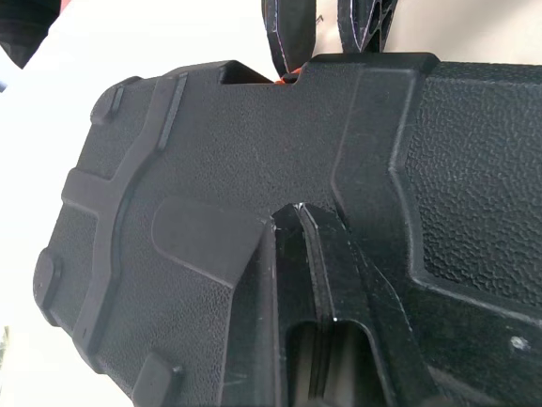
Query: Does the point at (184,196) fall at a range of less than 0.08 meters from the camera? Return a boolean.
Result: false
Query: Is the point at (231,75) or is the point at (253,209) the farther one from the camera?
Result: point at (231,75)
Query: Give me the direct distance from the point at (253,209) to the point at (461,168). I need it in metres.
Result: 0.063
